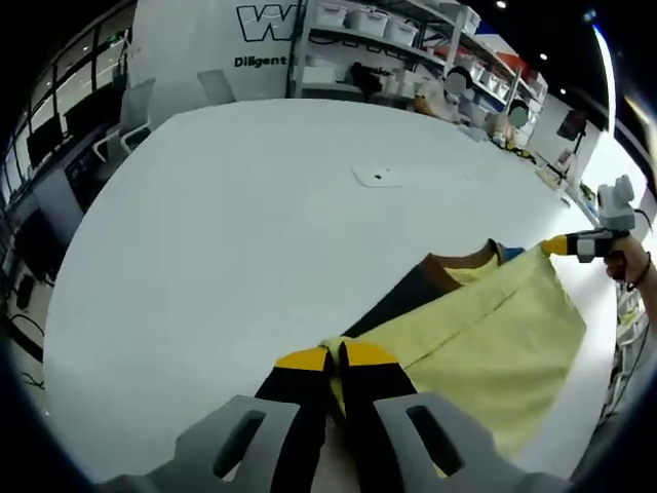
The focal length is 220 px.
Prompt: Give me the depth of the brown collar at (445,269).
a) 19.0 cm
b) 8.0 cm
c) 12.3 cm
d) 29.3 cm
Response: a) 19.0 cm

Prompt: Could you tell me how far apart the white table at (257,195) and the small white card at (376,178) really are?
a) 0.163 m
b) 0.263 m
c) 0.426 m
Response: a) 0.163 m

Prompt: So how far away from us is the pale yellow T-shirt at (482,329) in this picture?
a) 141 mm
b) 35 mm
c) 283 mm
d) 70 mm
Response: a) 141 mm

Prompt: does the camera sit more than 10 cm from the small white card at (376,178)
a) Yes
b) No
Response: a) Yes

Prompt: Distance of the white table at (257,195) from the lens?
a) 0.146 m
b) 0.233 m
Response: b) 0.233 m

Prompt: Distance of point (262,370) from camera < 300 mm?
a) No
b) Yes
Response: b) Yes

